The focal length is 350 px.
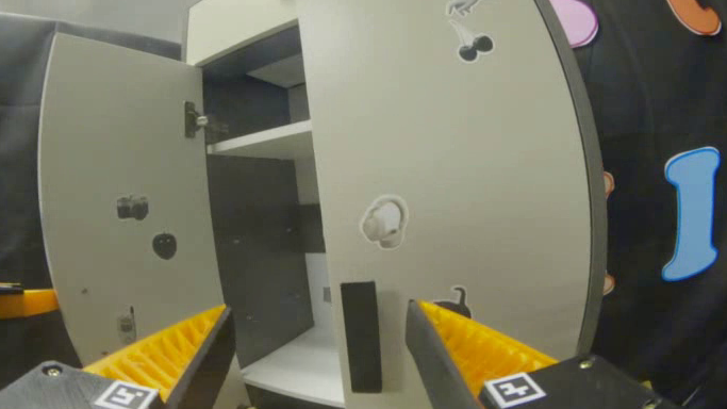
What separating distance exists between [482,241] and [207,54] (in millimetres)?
492

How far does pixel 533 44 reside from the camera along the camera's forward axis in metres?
0.278

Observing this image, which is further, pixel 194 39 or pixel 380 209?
pixel 194 39

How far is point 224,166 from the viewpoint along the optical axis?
535mm

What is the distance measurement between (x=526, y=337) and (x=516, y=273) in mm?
83

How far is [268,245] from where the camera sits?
626 millimetres

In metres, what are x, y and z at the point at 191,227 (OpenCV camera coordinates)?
(-0.246, 0.043, 0.450)

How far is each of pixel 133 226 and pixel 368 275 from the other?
0.977ft

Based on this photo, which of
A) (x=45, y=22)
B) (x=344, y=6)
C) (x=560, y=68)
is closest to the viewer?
(x=560, y=68)

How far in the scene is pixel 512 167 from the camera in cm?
29.9

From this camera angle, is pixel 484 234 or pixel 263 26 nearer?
pixel 484 234

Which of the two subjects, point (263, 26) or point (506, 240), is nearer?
point (506, 240)

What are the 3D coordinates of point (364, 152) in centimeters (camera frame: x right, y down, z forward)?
(0.2, -5.7, 33.4)

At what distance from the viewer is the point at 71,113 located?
0.914 feet

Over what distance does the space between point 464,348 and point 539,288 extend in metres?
0.226

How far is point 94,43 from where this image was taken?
290 millimetres

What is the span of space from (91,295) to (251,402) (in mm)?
366

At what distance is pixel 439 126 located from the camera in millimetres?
313

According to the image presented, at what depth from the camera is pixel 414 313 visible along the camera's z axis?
155 mm

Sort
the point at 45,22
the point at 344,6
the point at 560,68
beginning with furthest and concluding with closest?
the point at 45,22, the point at 344,6, the point at 560,68

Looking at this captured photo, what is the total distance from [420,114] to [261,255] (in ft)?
1.408

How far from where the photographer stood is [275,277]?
0.634 m

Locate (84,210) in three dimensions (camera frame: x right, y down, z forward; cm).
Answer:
(-31.8, 1.9, 30.2)
